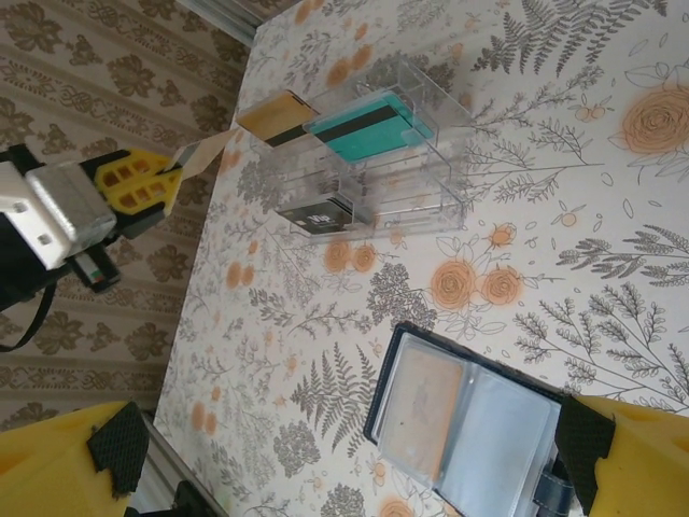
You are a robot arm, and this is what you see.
The camera is separated from the thin pale card at (x=210, y=149) by 34.3 cm.
The 3D distance between point (x=489, y=264) and point (x=662, y=408) comes to 13.7 cm.
Weighing point (x=342, y=375) against point (x=601, y=320) for camera distance, the nearer is point (x=601, y=320).
Along the camera's viewing axis, point (x=23, y=379) is 61.7 cm out.
In this photo, of point (x=190, y=192) and point (x=300, y=499), the one closer to the camera is point (x=300, y=499).
The distance between the lens and point (x=489, y=264) is 31.9 cm.
The depth at point (x=662, y=408) is 22.6 cm.
Straight-line distance, the thin pale card at (x=210, y=149) to point (x=601, y=320): 30.9 cm.
